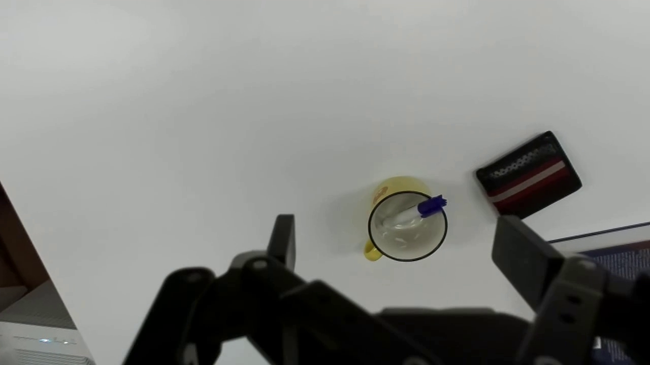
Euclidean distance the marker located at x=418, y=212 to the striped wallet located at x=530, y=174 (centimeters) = 16
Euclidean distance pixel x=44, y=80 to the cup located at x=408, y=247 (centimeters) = 56
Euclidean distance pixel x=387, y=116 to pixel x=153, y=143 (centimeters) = 34
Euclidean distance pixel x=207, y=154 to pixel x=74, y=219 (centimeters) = 26
